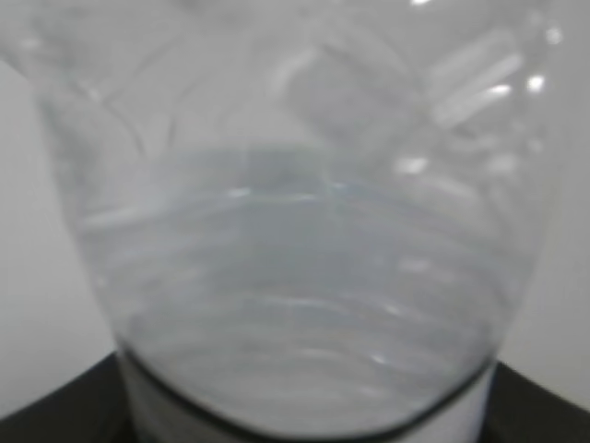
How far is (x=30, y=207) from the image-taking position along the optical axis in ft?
1.111

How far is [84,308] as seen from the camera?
1.003 feet

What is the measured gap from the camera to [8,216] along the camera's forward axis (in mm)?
320

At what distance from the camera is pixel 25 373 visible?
0.255 m

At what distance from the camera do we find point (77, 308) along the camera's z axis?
0.303 metres

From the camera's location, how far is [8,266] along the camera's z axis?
294mm

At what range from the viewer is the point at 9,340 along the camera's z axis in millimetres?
263

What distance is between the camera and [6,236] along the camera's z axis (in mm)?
309

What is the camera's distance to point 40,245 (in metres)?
0.321
